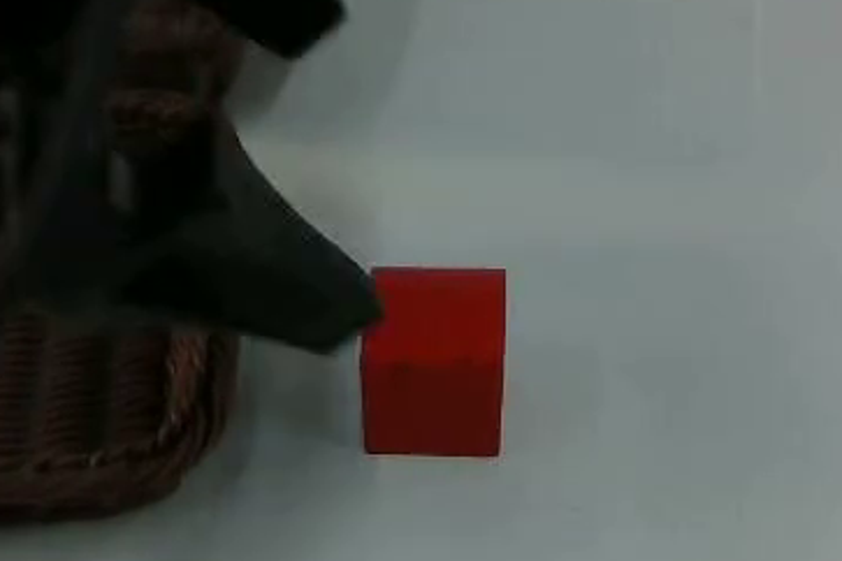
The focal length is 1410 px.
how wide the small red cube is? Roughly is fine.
5 cm.
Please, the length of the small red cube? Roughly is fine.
7 cm.
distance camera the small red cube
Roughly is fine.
47 cm.
